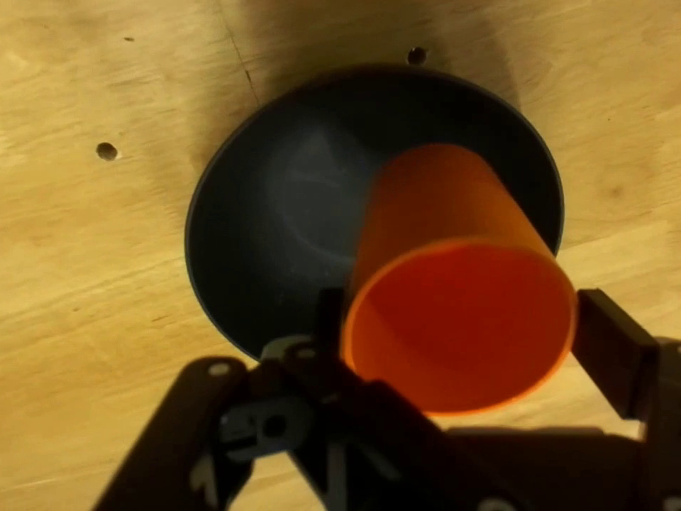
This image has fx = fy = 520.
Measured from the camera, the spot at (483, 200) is 0.152 meters away.
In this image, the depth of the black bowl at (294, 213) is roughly 0.285 meters.
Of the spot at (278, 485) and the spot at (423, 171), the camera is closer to the spot at (423, 171).
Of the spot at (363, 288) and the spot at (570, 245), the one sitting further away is the spot at (570, 245).
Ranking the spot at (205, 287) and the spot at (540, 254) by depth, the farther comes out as the spot at (205, 287).
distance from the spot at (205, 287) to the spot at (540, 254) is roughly 0.159 meters
